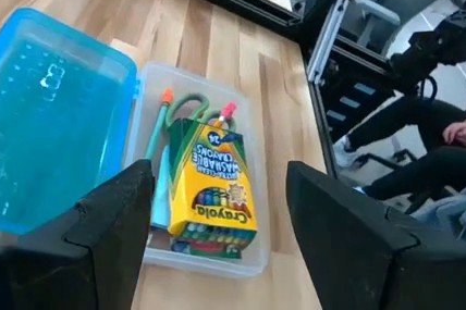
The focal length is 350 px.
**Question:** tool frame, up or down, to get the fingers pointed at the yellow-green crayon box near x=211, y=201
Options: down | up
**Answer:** down

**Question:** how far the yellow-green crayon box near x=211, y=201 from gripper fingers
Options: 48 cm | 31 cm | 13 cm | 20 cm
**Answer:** 20 cm

